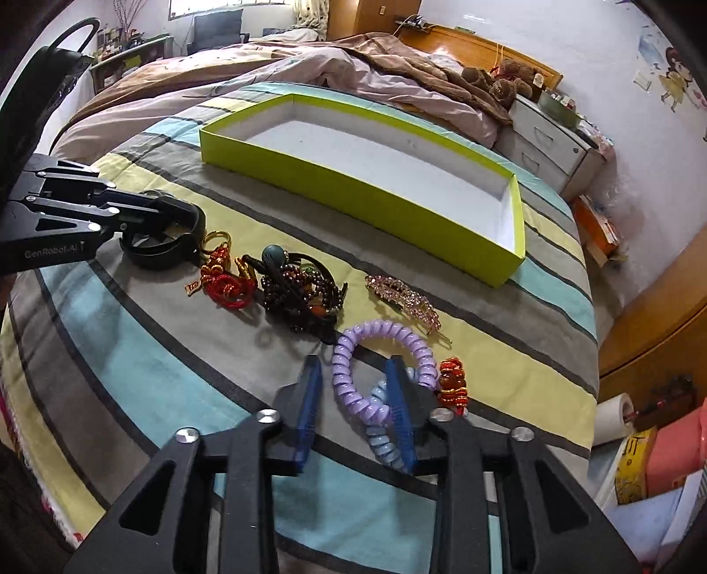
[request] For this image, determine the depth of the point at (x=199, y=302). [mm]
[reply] 136
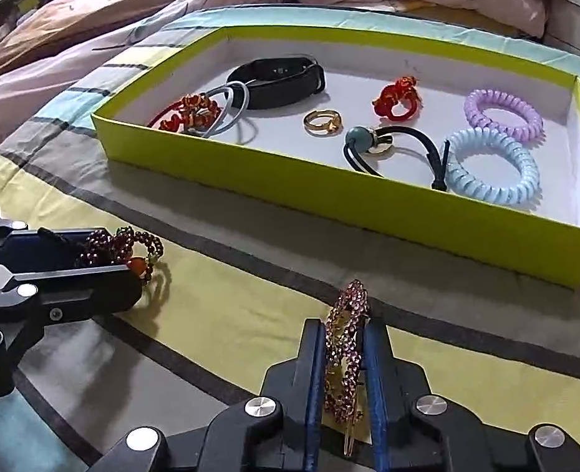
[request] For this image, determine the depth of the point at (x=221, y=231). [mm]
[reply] 177
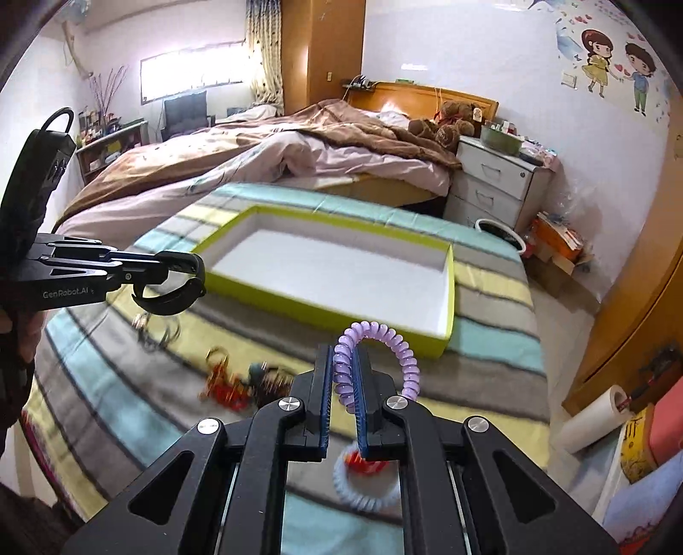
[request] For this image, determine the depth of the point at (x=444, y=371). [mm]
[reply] 206
